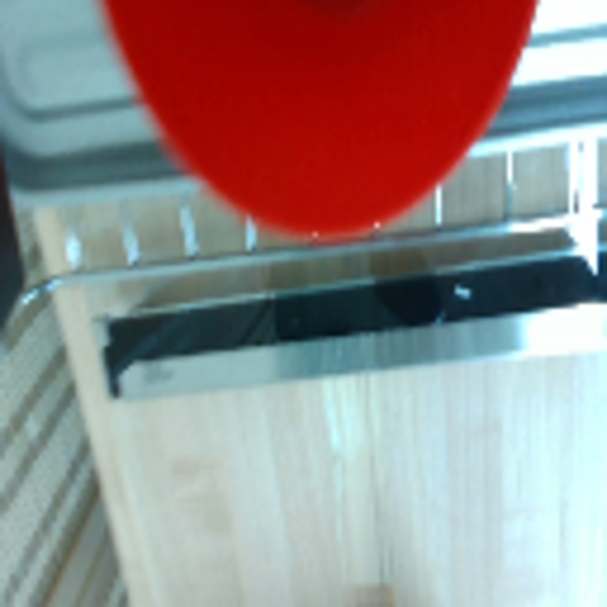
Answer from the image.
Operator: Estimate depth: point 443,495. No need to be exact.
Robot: About 34cm
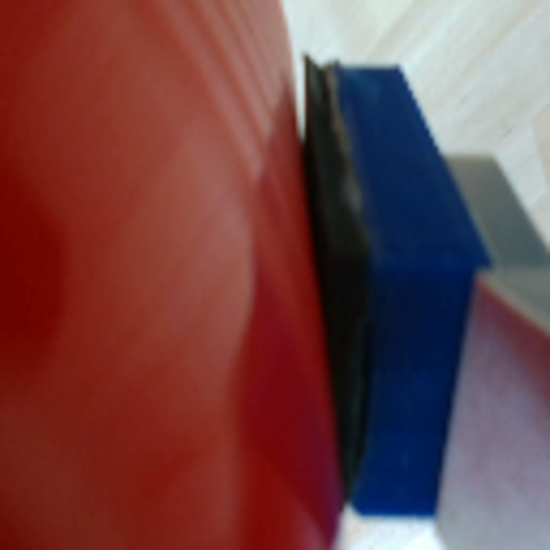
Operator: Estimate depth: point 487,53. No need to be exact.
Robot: About 24cm
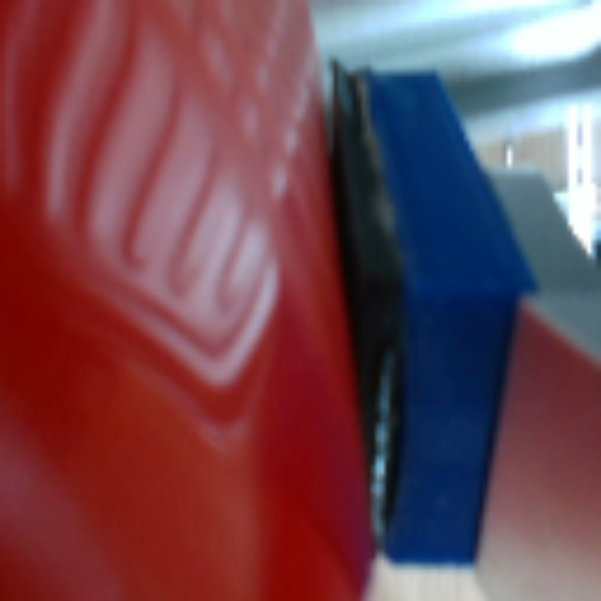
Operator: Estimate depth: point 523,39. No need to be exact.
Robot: About 26cm
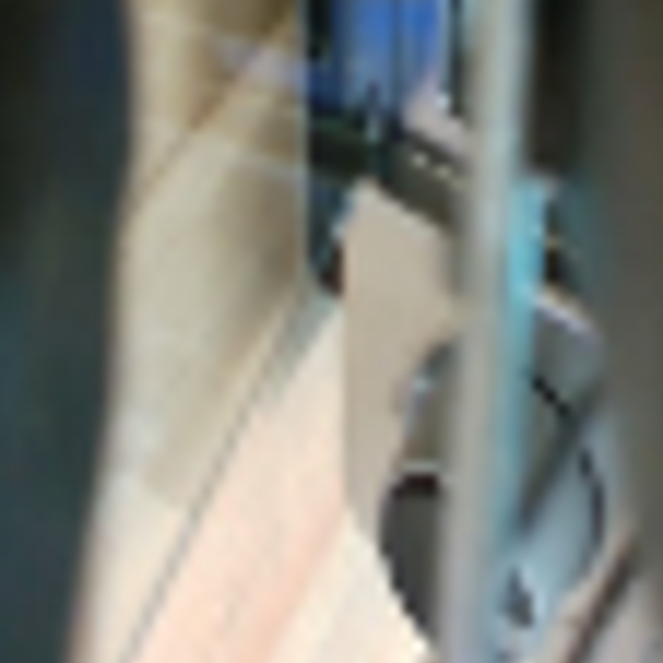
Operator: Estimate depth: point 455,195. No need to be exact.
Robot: About 25cm
